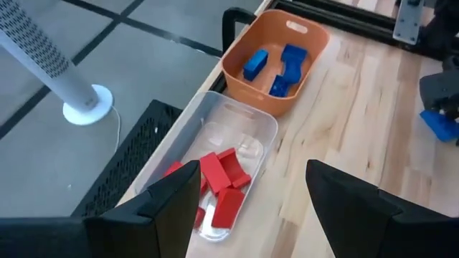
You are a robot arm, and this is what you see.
[request] Is your hand currently to the left of the red block at (230, 200)? Answer yes or no.
[reply] No
[request] Tell me: right or left, which direction moves the gripper away from the blue block at (255, 64)?
[reply] Left
[request] For the red block at (230, 200) to reach the blue block at (255, 64), which vertical direction in the image does it need to move?
[reply] Up
